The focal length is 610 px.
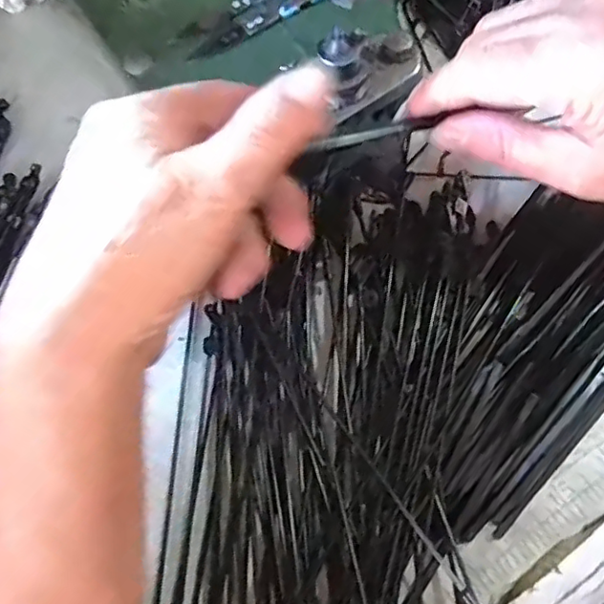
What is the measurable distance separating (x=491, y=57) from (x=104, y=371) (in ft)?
0.502

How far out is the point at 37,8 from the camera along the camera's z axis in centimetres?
34.5

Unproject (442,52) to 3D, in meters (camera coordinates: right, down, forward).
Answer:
(0.073, -0.129, 0.307)

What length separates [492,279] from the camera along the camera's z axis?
0.851 feet

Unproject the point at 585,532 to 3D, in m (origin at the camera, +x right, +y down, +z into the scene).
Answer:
(0.109, 0.089, 0.229)

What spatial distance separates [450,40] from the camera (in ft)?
1.012

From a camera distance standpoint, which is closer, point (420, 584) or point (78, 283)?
point (78, 283)

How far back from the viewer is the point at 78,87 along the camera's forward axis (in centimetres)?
32.5

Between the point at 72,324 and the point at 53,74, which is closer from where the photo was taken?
the point at 72,324

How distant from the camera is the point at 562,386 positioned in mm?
245

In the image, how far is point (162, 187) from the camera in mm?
172

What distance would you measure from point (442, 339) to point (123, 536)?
140mm

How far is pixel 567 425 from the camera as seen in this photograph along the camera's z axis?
0.241 m

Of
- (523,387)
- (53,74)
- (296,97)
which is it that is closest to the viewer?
(296,97)

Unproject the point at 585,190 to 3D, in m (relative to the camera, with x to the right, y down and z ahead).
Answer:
(0.101, -0.040, 0.209)

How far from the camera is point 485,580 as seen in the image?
230 millimetres

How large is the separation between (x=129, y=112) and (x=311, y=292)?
116 millimetres

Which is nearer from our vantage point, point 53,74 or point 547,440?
point 547,440

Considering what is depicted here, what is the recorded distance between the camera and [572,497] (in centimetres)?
23.4

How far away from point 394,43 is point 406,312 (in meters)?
0.118

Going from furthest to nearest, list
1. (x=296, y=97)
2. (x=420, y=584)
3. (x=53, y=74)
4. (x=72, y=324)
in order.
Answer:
(x=53, y=74), (x=420, y=584), (x=296, y=97), (x=72, y=324)

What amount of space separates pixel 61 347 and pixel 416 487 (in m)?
0.140

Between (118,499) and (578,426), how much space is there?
175mm
